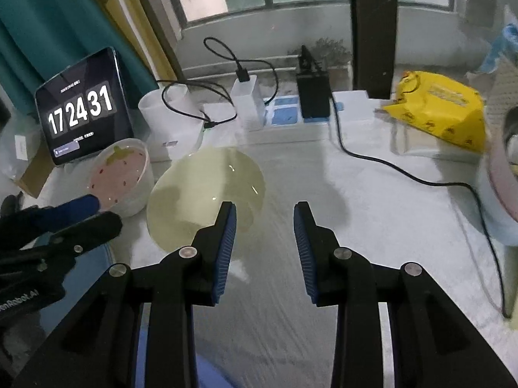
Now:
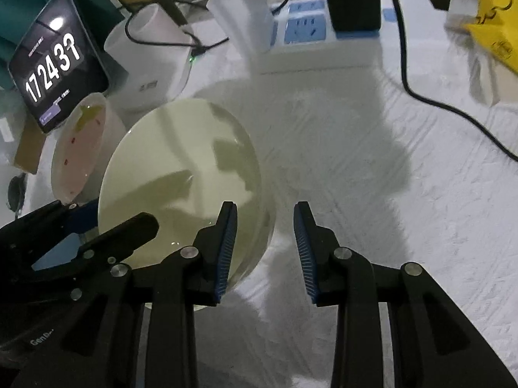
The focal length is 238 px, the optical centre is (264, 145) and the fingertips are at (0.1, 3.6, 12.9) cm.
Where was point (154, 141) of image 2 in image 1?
[184, 179]
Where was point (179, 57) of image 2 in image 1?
[196, 126]
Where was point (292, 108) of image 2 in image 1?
[274, 164]
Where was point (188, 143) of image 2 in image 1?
[210, 178]
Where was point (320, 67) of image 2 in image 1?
[292, 140]
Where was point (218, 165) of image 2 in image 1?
[230, 193]
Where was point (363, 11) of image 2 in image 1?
[320, 105]
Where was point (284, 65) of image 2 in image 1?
[270, 138]
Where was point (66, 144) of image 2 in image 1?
[94, 172]
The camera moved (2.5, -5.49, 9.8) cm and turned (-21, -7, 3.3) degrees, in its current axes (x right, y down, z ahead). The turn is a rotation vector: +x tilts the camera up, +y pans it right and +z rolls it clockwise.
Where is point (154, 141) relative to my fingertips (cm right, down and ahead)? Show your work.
In image 1: (184, 179)
Lens distortion: too large to triangulate
Estimated depth ≈ 15.0 cm
Right of the camera ≈ -7.5 cm
Down from the camera ≈ -0.2 cm
Offset = (right, down, depth) − fingertips = (-7.5, -0.2, 15.0) − (0.1, 3.6, 12.9) = (-7.6, -3.8, 2.1) cm
Between the fingers? no
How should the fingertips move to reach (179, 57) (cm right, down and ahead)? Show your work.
In image 1: (196, 126)
Lens distortion: too large to triangulate
Estimated depth ≈ 23.7 cm
Right of the camera ≈ -9.3 cm
Down from the camera ≈ -9.7 cm
Offset = (right, down, depth) − fingertips = (-9.3, -9.7, 23.7) − (0.1, 3.6, 12.9) = (-9.4, -13.3, 10.8) cm
Between the fingers? no
